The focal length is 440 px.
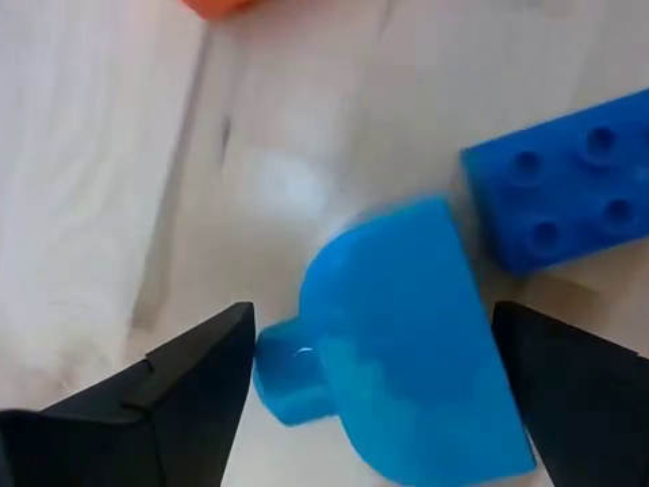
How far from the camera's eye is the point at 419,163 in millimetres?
117

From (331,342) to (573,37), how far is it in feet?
0.32

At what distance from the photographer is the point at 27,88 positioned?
0.12 m

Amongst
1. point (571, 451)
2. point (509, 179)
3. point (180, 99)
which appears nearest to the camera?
point (571, 451)

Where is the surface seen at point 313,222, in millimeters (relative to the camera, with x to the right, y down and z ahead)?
(-3, -6, 122)

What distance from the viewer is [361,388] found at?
0.293ft

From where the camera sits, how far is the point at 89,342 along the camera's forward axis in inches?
5.22

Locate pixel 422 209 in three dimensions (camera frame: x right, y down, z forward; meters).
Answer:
(0.019, -0.007, 0.085)

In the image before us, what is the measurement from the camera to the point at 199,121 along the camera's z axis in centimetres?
11.9

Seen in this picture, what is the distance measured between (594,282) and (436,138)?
0.195 ft

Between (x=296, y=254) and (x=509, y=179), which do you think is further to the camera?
(x=296, y=254)

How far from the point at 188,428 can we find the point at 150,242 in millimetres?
69

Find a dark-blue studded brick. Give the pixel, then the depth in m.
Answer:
[618, 171], 0.095 m

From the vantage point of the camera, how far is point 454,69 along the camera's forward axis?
4.41 inches

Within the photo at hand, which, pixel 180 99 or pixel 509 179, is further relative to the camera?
pixel 180 99

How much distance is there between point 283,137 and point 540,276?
0.262ft

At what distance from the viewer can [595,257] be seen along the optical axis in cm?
11.8

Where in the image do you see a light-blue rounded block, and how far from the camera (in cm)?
(403,359), 8.7 cm

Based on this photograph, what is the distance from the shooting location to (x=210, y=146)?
12.0 centimetres
